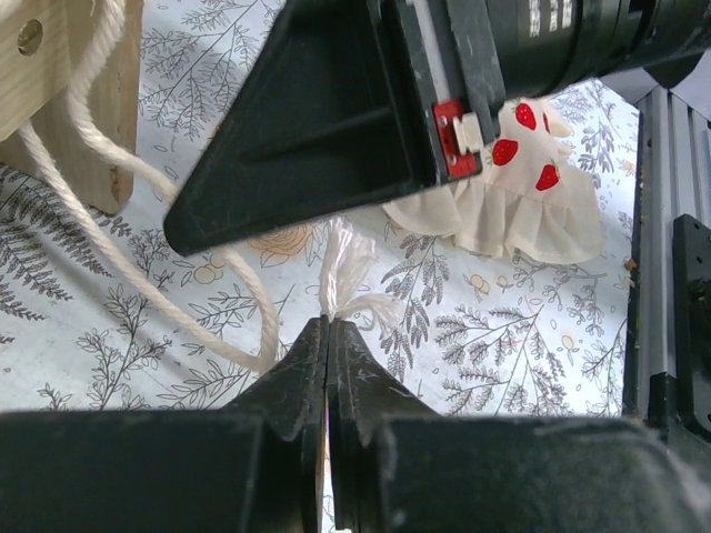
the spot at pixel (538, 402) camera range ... 26.5 centimeters
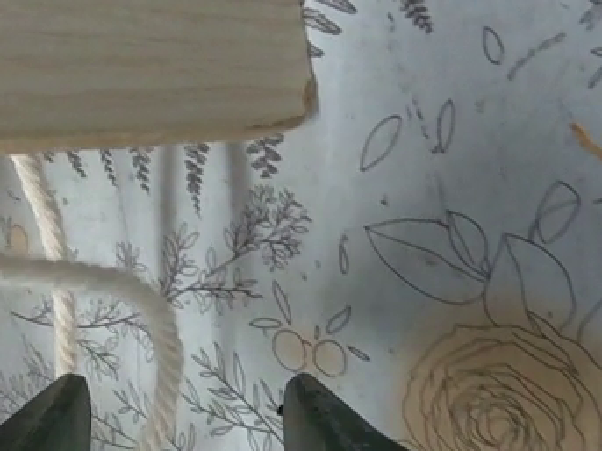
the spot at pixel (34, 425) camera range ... 10.4 centimeters
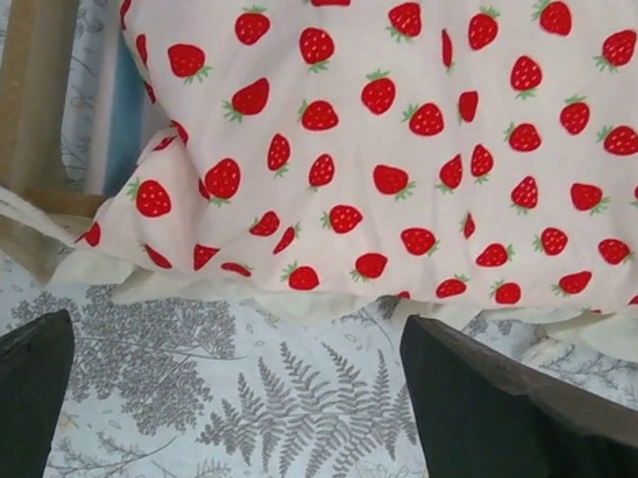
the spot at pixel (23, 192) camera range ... 26.6 centimeters
